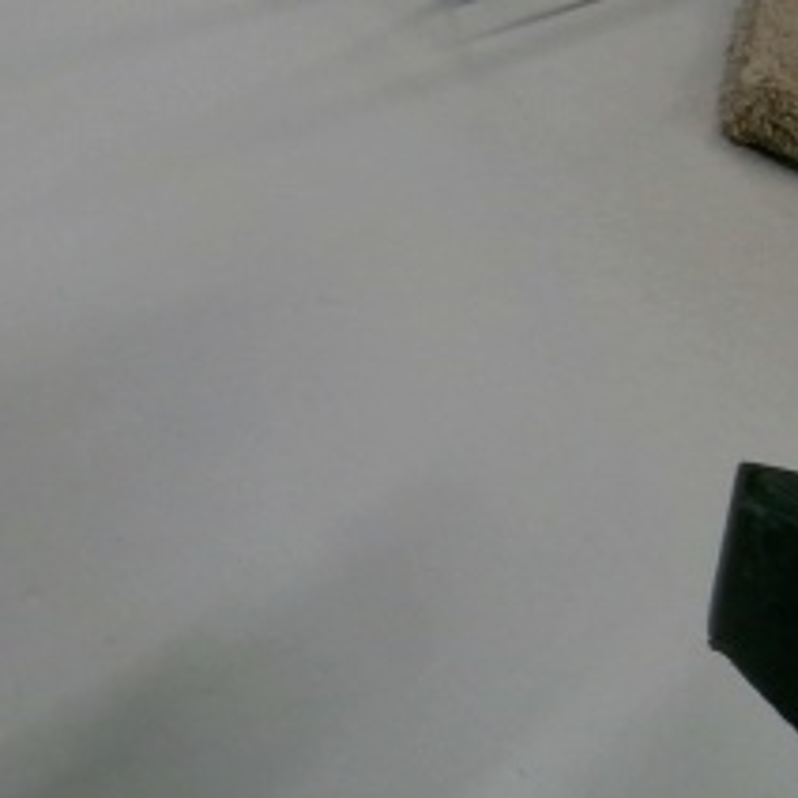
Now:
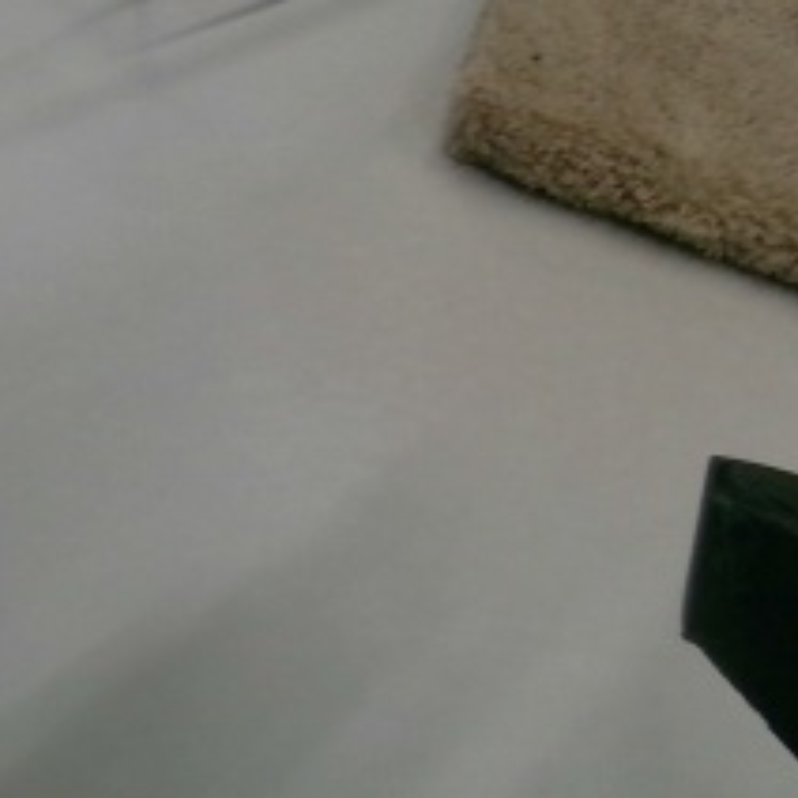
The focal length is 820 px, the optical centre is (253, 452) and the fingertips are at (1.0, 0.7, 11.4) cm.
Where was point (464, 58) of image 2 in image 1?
[742, 55]
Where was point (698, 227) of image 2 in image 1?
out of view
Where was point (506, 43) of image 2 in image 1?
[783, 45]
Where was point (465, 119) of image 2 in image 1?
[752, 104]
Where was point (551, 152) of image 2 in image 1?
out of view
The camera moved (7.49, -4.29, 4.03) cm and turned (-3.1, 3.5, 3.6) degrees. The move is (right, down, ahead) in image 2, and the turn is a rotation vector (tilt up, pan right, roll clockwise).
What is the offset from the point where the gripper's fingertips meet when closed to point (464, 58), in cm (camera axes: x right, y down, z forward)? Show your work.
Match in image 1: (742, 55)
Lens distortion: small
Corrected for the turn = (742, 55) rotated by (3.1, -3.5, -3.6) degrees = (662, -16)
Disparity in x = 662 - 464 = 198 px
Pixels from centre = 662 - 253 = 409 px
Depth = (focal length * move right - pixels from centre * move ahead) / disparity = (820 * 7.49 - 409 * 4.03) / 198 = (6141.8 - 1648.27) / 198 = 4493.53 / 198 = 22.7 cm
Right of the camera = (x - centre x) * depth / focal length = (464 - 253) * 22.7 / 820 = 5.8 cm
Down from the camera = (y - centre y) * depth / focal length = (58 - 452) * 22.7 / 820 = -10.9 cm
From the fingertips = (right, down, depth) - fingertips = (5.8, -10.9, 22.7) - (1.0, 0.7, 11.4) = (4.8, -11.6, 11.3) cm
Between the fingers? no
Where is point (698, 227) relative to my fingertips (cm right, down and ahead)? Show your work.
Match in image 1: out of view, so can't triangulate
Depth by eye ≈ 20.5 cm
Right of the camera = (x - centre x) * depth / focal length = (698 - 253) * 20.5 / 820 = 11.1 cm
Down from the camera = (y - centre y) * depth / focal length = (227 - 452) * 20.5 / 820 = -5.6 cm
From the fingertips = (right, down, depth) - fingertips = (11.1, -5.6, 20.5) - (1.0, 0.7, 11.4) = (10.1, -6.3, 9.1) cm
Between the fingers? no
